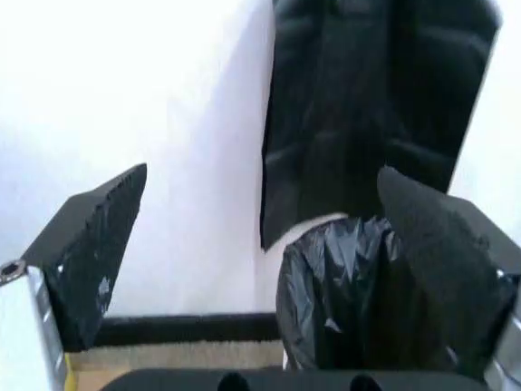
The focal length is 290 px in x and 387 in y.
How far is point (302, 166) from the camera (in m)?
0.42
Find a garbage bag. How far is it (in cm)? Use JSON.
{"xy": [385, 36], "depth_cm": 38.8}
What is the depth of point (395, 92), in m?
0.40
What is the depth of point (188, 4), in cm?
37.6
